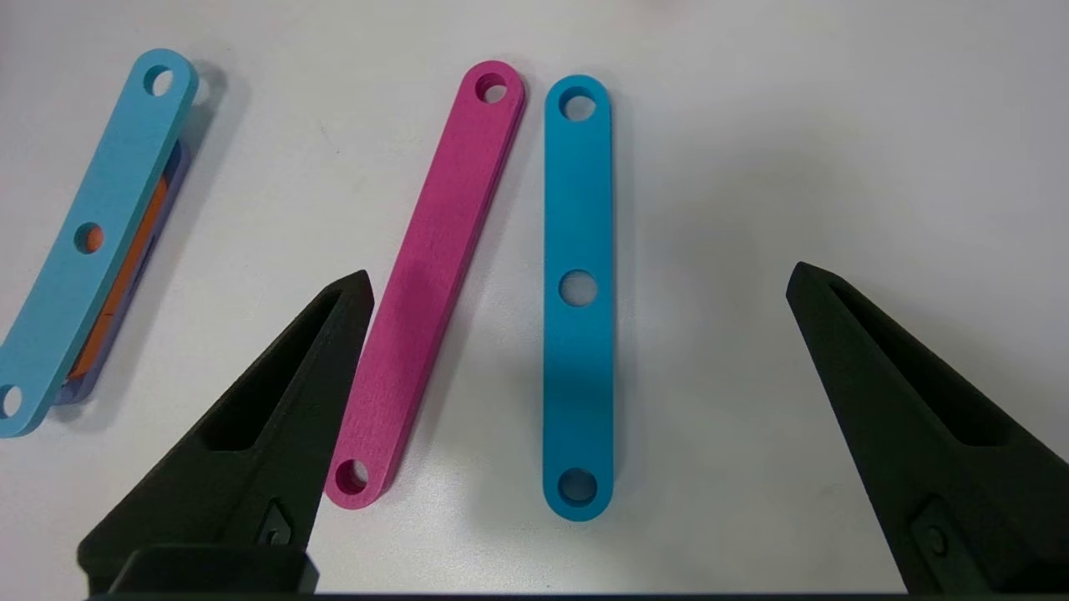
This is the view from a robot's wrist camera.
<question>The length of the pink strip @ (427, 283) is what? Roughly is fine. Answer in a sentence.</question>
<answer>The real-world length of the pink strip @ (427, 283) comes to approximately 127 mm.</answer>
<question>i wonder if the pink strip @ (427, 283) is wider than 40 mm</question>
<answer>No.</answer>
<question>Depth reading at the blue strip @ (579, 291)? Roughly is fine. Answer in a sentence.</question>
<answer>The blue strip @ (579, 291) lies at roughly 148 mm from the camera.</answer>
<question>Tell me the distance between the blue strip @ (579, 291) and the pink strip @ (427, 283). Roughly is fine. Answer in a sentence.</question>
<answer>The vector from the blue strip @ (579, 291) to the pink strip @ (427, 283) has a length of 41 mm.</answer>
